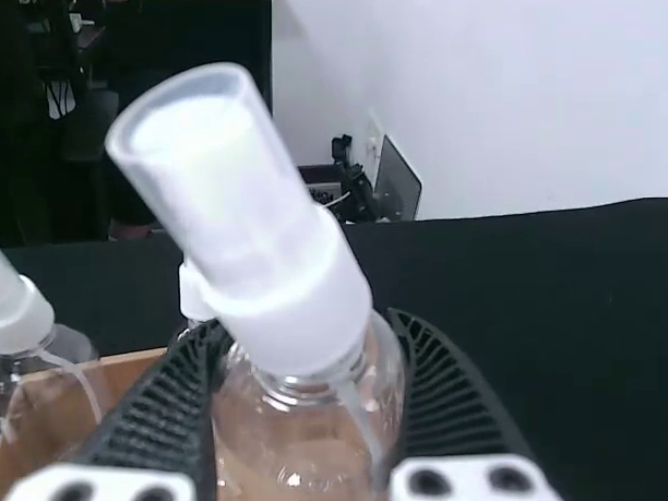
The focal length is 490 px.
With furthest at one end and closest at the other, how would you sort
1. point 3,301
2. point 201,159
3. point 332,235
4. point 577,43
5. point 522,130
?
point 522,130 > point 577,43 > point 3,301 > point 332,235 > point 201,159

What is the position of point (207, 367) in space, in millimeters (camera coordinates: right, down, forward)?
(-27, 25, 104)

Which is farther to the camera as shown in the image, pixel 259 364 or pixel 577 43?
pixel 577 43

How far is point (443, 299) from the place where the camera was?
14.14 inches

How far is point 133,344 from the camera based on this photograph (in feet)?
0.982

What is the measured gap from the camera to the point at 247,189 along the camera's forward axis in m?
0.075

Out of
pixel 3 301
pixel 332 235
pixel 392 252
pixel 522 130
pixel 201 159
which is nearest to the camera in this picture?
pixel 201 159

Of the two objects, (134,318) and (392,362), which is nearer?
(392,362)

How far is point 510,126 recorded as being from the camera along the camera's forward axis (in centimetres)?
77.0

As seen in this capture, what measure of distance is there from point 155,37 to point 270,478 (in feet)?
5.202

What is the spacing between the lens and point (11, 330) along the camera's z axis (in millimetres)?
175

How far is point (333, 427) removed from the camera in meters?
0.104

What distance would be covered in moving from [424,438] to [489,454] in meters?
0.011

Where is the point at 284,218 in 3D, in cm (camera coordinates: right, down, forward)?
(-0.8, -0.5, 8.1)

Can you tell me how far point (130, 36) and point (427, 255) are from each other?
138.5 cm

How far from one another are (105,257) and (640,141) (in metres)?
0.557

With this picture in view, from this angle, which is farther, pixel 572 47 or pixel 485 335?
pixel 572 47

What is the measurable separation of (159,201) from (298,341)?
0.035m

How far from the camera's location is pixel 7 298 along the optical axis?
17.2 cm

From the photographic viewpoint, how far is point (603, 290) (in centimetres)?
37.0

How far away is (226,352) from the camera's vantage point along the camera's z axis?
11.2cm

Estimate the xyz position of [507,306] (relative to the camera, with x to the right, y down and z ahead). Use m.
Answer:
(0.123, 0.040, 0.357)

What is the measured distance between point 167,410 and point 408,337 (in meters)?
0.054
